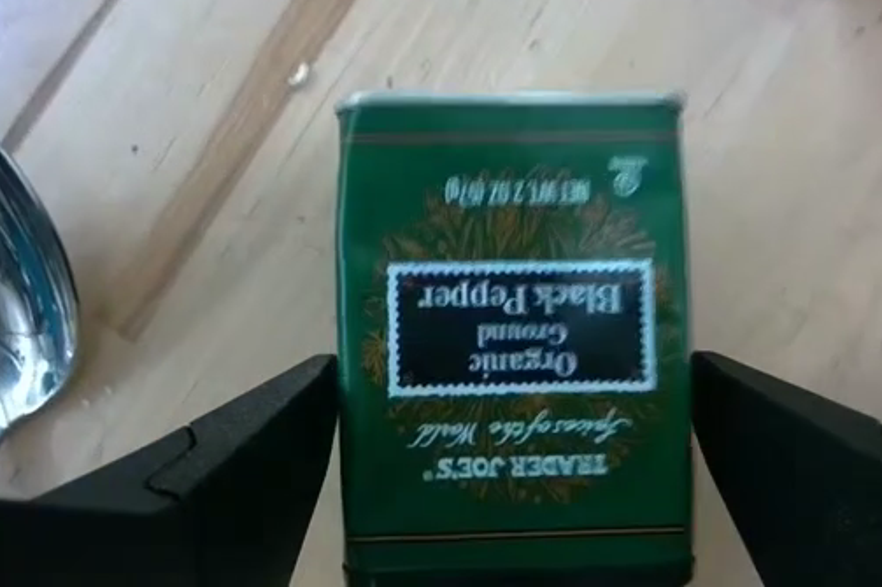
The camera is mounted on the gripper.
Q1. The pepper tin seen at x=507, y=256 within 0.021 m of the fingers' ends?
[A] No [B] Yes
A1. [A]

